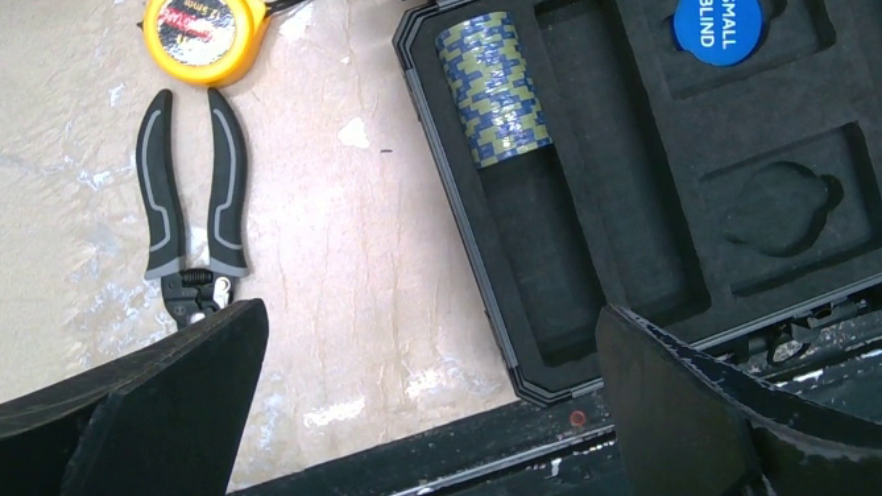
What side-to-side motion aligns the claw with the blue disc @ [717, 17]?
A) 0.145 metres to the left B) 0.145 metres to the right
B
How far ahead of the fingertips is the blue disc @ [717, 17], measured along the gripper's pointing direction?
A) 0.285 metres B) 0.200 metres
B
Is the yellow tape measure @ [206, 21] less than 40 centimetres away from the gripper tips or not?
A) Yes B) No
A
